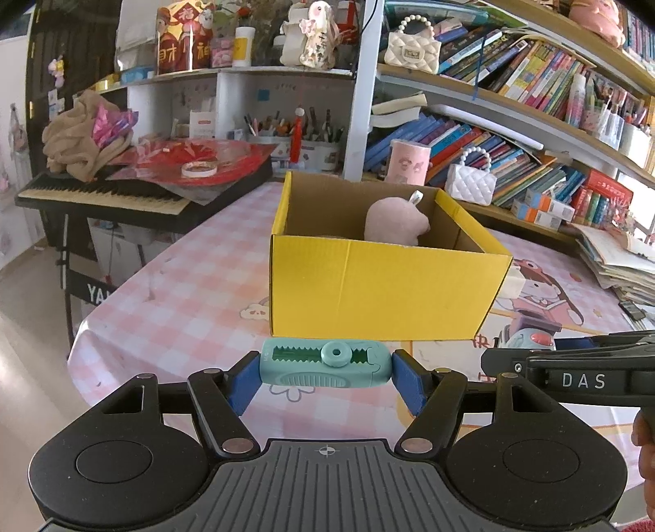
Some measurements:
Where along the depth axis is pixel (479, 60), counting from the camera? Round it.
20 in

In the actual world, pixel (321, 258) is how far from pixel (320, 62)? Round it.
23 in

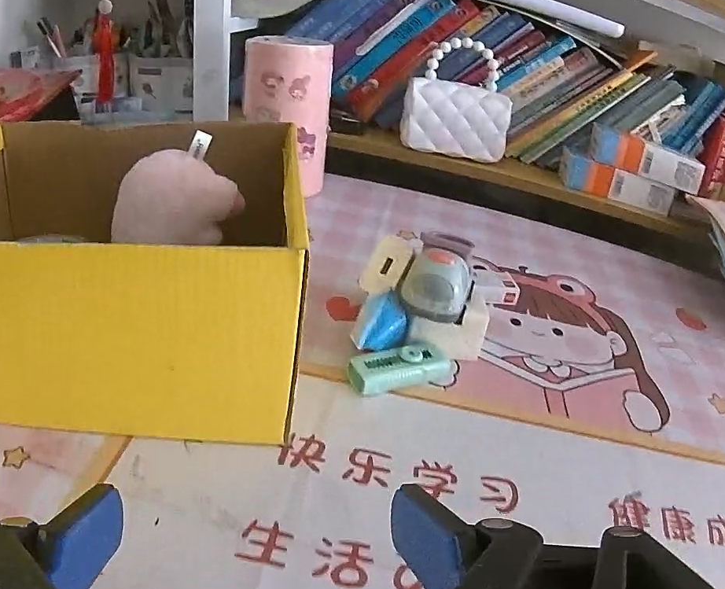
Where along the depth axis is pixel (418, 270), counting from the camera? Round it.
14 in

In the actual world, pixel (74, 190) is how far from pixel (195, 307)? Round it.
9 in

